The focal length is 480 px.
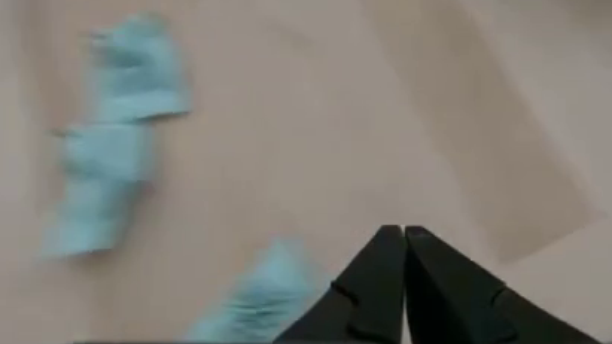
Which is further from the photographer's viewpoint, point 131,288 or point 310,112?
point 310,112

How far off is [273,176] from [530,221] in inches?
4.12

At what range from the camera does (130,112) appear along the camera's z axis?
0.210 meters

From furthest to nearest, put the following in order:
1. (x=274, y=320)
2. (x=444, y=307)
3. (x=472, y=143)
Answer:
(x=472, y=143), (x=274, y=320), (x=444, y=307)

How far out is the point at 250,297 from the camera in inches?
7.04

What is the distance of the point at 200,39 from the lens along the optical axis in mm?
226

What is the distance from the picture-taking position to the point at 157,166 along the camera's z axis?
0.667 ft

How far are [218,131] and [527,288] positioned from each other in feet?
0.454

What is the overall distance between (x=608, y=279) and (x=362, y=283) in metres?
0.147

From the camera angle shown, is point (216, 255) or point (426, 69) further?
point (426, 69)

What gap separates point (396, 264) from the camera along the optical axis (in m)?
0.083

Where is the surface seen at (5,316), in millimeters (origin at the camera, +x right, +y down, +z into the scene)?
(-108, 52, 185)

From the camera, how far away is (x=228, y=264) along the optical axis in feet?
0.612

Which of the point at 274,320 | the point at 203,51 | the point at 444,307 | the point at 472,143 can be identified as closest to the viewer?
the point at 444,307

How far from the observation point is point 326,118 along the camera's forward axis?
0.678 feet

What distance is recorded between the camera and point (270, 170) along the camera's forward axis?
0.654ft

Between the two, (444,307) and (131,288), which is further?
(131,288)

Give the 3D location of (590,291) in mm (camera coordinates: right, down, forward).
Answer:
(107, 45, 173)

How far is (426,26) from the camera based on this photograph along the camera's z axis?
0.725 ft

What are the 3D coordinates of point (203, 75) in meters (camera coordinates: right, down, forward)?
(-0.045, -0.043, 0.218)

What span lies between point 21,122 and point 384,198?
0.156m

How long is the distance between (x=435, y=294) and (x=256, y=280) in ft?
0.372

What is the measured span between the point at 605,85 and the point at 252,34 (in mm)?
162
